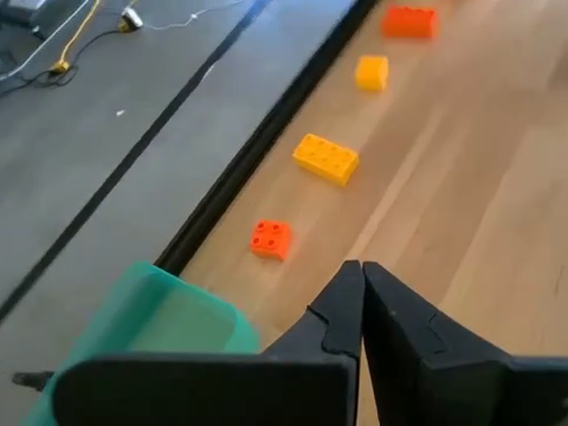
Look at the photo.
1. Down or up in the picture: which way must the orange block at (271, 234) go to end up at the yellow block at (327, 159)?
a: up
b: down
a: up
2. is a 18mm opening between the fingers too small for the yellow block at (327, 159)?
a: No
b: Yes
b: Yes
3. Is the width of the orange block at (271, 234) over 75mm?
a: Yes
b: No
b: No
